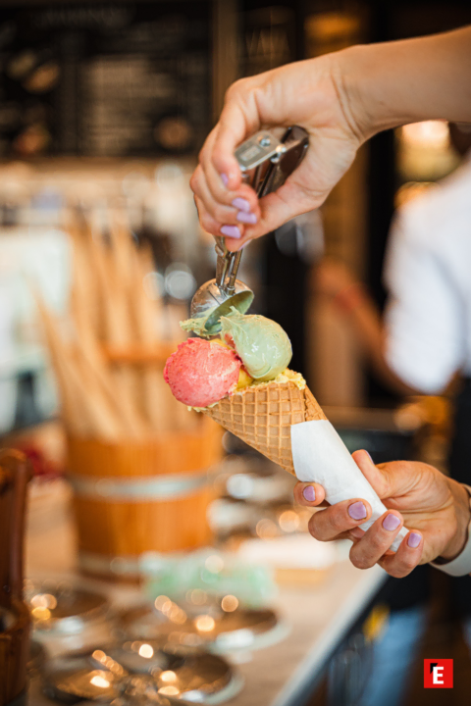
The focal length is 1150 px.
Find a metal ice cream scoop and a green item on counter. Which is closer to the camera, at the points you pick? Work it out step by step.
Metal ice cream scoop: at (263, 178), depth ≈ 113.3 cm
Green item on counter: at (207, 576), depth ≈ 139.8 cm
Comparison: 113.3 < 139.8
Answer: metal ice cream scoop
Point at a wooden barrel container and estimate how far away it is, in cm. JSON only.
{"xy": [142, 497], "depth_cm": 144.8}
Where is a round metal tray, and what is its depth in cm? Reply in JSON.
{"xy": [204, 626], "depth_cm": 130.7}
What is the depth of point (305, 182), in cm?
115.6
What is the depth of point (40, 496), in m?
1.735
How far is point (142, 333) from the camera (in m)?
1.639
